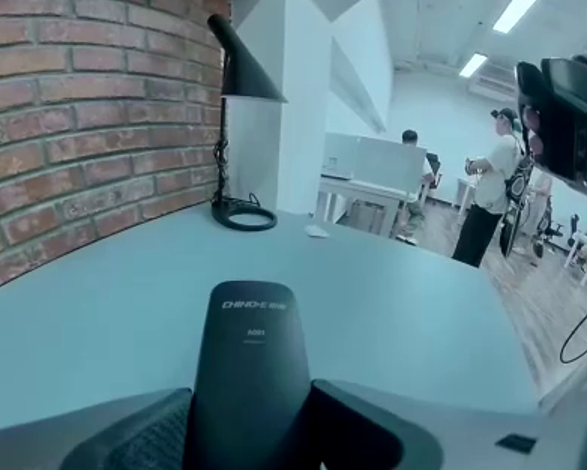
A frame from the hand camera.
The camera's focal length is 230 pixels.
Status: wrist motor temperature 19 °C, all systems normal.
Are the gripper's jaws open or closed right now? Partly open, jaws apart.
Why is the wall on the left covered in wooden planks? It's brick, not wooden planks.
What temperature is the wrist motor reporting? The wrist motor is reporting 19 °C.
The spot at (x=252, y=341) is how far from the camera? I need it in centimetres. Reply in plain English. Somewhere near 8.7 centimeters.
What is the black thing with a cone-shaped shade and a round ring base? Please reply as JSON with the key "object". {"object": "desk lamp"}
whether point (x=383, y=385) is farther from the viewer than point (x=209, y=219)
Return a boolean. False
